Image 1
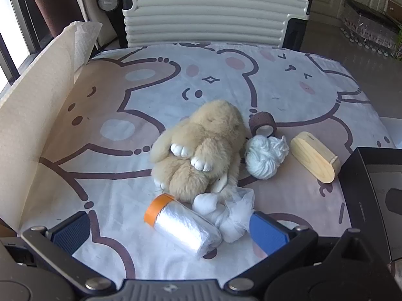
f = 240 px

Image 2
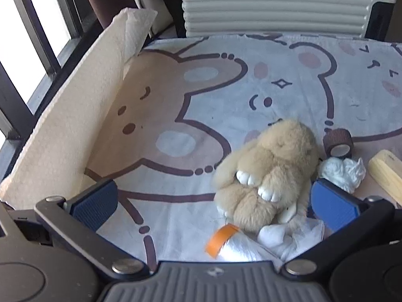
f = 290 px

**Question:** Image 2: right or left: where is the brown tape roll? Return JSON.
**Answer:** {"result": "right"}

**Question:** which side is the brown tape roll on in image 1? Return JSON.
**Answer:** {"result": "right"}

